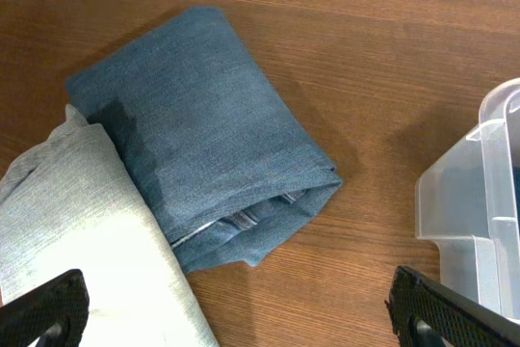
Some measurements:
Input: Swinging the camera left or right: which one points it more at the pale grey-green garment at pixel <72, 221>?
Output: Left.
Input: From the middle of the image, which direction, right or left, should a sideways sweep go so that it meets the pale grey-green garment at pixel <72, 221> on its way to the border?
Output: Left.
